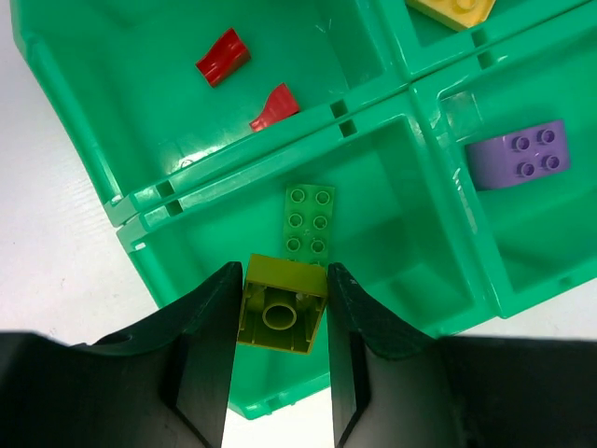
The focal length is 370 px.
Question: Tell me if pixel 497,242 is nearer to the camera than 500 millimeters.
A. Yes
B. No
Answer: A

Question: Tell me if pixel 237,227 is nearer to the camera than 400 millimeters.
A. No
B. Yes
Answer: B

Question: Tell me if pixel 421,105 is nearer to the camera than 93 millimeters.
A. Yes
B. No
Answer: B

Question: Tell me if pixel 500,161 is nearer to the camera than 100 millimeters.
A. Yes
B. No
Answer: B

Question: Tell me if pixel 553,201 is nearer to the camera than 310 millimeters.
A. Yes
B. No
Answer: A

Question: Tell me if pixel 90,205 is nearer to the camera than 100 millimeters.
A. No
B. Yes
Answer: A

